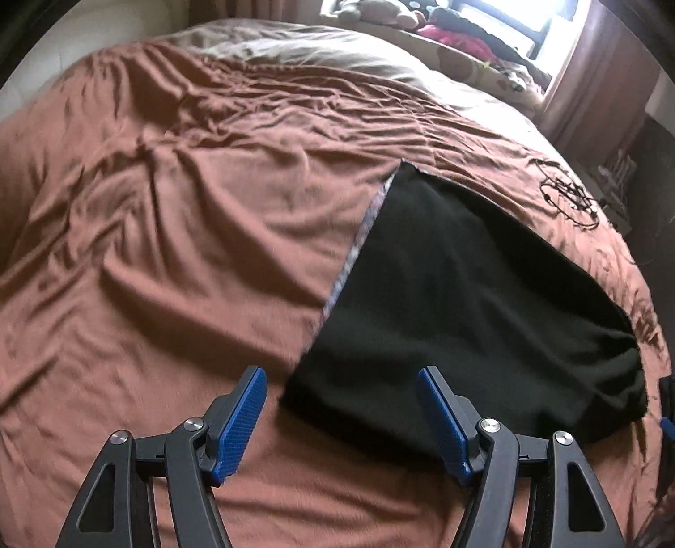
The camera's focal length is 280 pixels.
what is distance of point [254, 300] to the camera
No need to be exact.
approx. 9 inches
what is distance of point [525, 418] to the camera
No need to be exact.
approx. 7 inches
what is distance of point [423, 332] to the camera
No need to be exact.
approx. 9 inches
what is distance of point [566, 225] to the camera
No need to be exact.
approx. 15 inches
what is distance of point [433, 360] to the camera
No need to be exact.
approx. 8 inches
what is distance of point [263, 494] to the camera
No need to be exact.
approx. 5 inches
